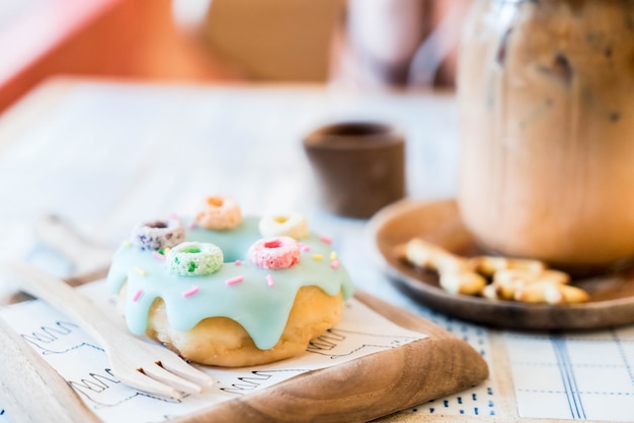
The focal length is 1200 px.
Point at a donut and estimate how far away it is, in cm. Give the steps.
Pixel: (233, 295)
Edges: (111, 293), (350, 295)
Size in the image = √((350 - 111)² + (295 - 293)²) = 239 px
Real size ≈ 7.7 cm
Distance = focal length × real size / size in the image = 1200 × 7.7 / 239 = 38.7 cm
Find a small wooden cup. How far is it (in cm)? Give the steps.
Pixel: (358, 166)
Edges: (311, 133), (401, 197)
Size in the image = √((401 - 311)² + (197 - 133)²) = 110 px
Real size ≈ 5.2 cm
Distance = focal length × real size / size in the image = 1200 × 5.2 / 110 = 56.7 cm
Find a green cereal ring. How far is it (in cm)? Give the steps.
Pixel: (194, 259)
Edges: (165, 260), (223, 257)
Size in the image = √((223 - 165)² + (260 - 257)²) = 58 px
Real size ≈ 1.9 cm
Distance = focal length × real size / size in the image = 1200 × 1.9 / 58 = 39.3 cm
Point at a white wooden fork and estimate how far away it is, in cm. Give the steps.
Pixel: (116, 339)
Edges: (9, 262), (200, 392)
Size in the image = √((200 - 9)² + (392 - 262)²) = 231 px
Real size ≈ 7.3 cm
Distance = focal length × real size / size in the image = 1200 × 7.3 / 231 = 37.9 cm
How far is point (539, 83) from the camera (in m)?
0.443
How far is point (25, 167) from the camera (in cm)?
65.2
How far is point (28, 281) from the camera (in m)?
0.431
